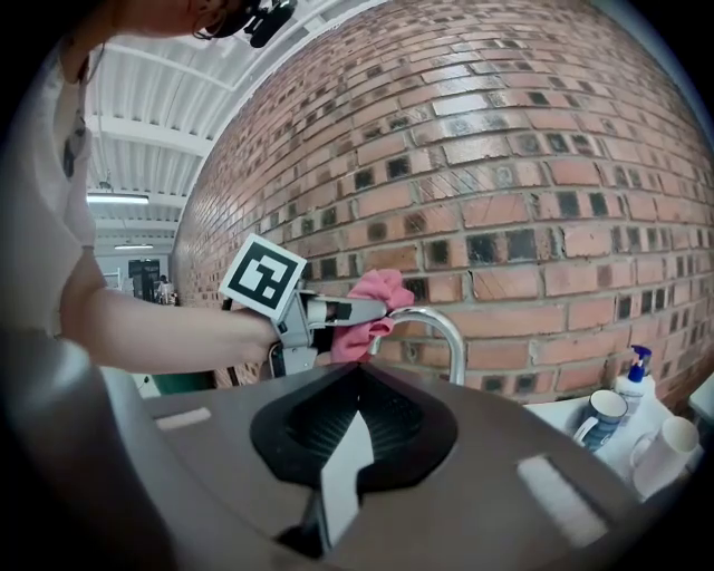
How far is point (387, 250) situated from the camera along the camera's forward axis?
1.043 feet

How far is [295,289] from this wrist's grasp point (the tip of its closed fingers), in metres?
0.083

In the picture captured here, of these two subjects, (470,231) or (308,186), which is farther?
(308,186)

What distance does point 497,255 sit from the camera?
225mm

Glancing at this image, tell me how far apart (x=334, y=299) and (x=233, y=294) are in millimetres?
98

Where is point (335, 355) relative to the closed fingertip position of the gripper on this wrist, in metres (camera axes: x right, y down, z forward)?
(-0.026, 0.046, 0.109)

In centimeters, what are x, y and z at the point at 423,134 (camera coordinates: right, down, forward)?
(12.6, -29.2, 25.8)

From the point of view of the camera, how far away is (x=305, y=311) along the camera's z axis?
167 millimetres

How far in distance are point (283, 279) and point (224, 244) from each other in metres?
0.887

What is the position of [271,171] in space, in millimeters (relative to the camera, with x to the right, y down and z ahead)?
(-313, -393, 495)

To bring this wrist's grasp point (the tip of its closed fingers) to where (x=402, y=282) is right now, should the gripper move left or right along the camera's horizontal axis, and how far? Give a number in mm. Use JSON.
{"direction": "right", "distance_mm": 86}

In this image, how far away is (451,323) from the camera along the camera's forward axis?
0.649ft

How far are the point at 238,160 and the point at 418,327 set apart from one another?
1.122 m

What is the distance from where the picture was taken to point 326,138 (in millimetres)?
371

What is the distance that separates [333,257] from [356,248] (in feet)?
0.214

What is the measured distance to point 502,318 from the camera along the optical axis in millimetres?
225

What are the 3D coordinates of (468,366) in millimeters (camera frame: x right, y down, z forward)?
(195, 152, 254)

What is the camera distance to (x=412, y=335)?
30.5cm

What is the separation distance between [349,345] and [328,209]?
0.314 meters

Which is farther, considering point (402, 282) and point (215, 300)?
point (215, 300)

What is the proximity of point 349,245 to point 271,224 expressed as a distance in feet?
1.048

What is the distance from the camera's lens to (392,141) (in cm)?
29.0

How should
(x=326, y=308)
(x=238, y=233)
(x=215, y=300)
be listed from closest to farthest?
(x=326, y=308) < (x=238, y=233) < (x=215, y=300)

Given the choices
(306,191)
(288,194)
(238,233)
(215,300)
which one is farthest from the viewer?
(215,300)

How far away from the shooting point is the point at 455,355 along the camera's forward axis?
0.654 feet

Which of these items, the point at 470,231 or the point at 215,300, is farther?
the point at 215,300

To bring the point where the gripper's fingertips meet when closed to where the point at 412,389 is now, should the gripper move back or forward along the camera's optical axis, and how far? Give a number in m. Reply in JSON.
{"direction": "back", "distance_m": 0.035}
